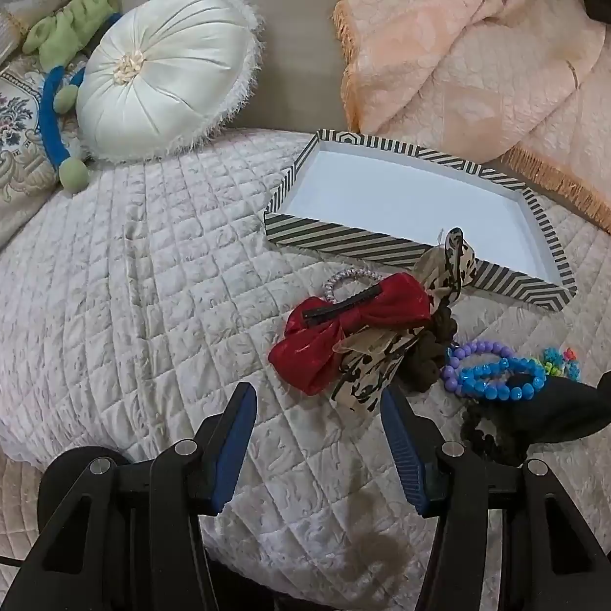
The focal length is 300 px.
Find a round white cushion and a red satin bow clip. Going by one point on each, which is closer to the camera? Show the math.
Round white cushion: at (199, 76), depth ≈ 32.0 cm
Red satin bow clip: at (303, 358), depth ≈ 18.4 cm
Depths: 18.4 < 32.0
Closer to the camera: red satin bow clip
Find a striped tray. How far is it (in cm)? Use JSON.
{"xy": [284, 228], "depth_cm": 26.5}
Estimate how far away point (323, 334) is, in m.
0.189
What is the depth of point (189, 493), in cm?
6.2
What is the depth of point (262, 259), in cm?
27.3
